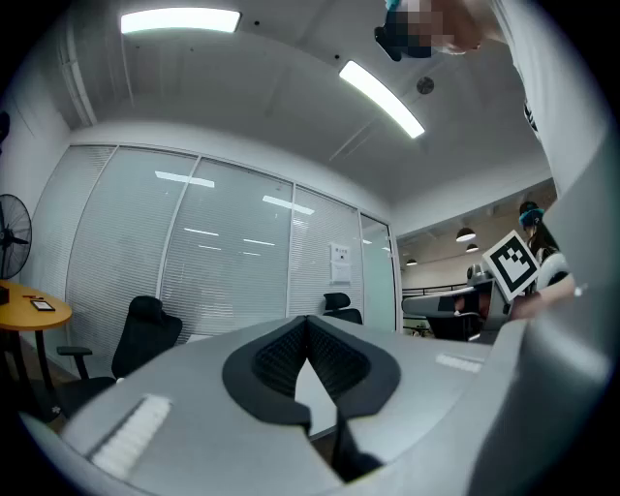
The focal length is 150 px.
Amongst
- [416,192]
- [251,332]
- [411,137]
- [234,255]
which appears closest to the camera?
[251,332]

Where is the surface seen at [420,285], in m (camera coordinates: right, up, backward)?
(3.844, -1.329, -4.178)

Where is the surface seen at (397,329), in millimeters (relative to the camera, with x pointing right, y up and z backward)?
(1604, -1500, -2172)

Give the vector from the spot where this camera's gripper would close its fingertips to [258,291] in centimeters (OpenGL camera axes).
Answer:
(-45.1, -34.3, -111.5)

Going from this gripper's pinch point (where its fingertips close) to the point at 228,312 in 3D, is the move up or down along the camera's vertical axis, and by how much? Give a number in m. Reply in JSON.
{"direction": "down", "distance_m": 0.489}

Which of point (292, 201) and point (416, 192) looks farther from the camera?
point (416, 192)

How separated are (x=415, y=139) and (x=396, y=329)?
359.7 cm

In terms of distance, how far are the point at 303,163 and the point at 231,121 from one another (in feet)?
3.918

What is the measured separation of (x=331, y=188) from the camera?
2.119m

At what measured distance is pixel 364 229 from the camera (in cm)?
231.6

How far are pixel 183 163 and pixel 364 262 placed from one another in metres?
2.557

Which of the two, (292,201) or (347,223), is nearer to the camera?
(292,201)

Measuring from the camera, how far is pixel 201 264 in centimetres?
103.6

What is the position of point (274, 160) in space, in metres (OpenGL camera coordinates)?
(-0.431, 1.108, -1.693)

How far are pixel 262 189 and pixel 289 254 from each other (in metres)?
0.768

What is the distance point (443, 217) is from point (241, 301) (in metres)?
3.211

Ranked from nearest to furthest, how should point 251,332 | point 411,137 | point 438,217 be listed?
point 251,332
point 411,137
point 438,217

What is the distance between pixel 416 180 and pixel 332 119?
2112 mm

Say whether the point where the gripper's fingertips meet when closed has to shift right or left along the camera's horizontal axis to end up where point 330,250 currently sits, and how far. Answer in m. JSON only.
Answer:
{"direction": "right", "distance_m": 0.269}

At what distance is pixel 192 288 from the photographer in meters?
0.957

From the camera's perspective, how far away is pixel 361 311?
1.792 m

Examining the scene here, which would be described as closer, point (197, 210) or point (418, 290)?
point (197, 210)

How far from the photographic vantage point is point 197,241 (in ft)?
3.467

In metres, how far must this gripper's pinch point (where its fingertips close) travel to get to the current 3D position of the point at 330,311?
1.526

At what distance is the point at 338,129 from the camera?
214.7cm

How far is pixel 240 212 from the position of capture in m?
1.313

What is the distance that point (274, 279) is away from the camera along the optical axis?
132.7cm
